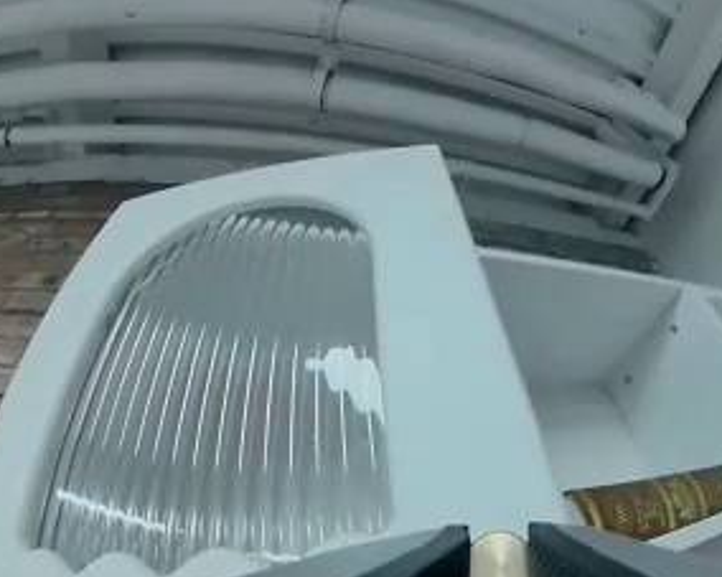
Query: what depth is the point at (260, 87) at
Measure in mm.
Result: 853 mm or so.
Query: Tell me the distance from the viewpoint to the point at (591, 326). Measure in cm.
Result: Estimated at 46.9 cm.
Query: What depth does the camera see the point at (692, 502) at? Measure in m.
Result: I'd estimate 0.188 m.
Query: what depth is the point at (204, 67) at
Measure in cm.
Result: The camera is 84.2 cm from the point at (204, 67).
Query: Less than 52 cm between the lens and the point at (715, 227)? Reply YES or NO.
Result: NO
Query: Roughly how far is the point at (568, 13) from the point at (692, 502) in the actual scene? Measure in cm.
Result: Somewhere around 140.5 cm.
